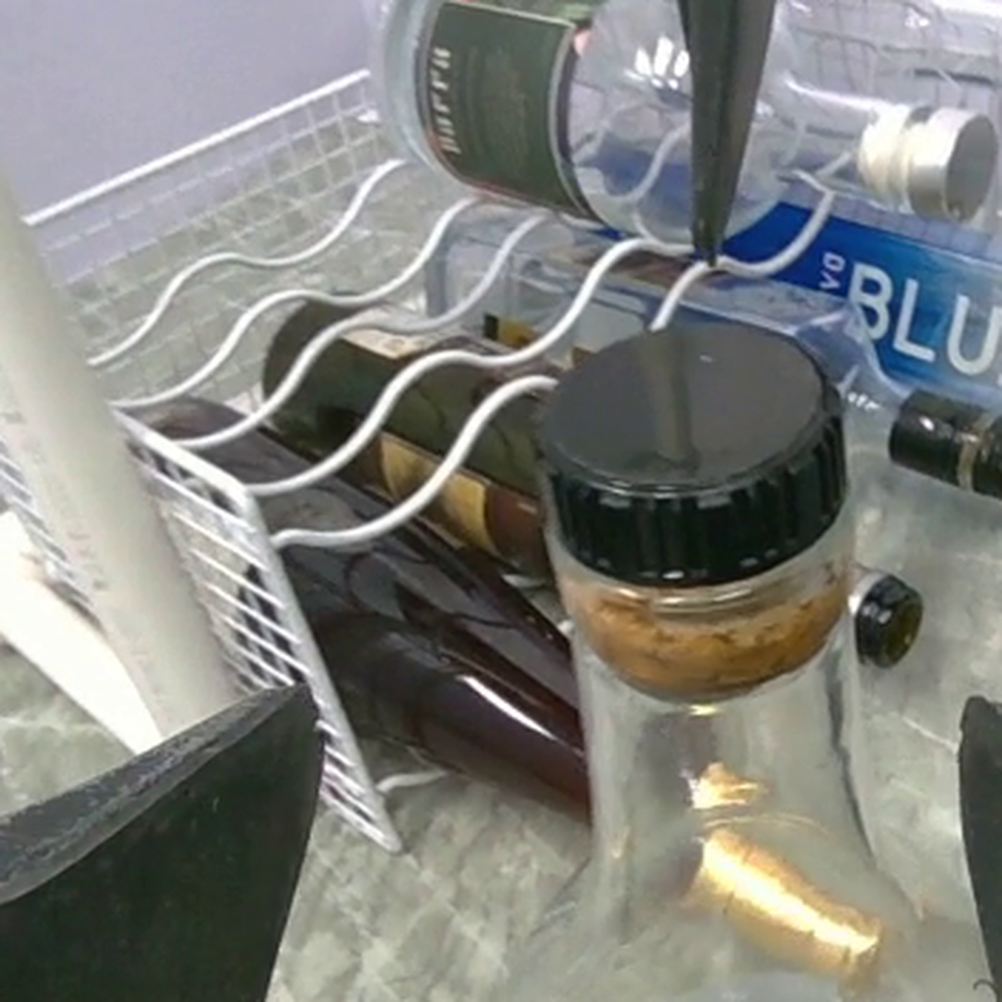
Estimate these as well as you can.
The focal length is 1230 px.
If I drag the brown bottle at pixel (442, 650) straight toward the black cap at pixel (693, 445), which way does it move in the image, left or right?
right
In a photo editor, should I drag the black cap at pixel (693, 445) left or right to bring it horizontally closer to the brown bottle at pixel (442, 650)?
left
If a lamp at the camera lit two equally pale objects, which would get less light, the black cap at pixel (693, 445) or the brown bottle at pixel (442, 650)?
the brown bottle
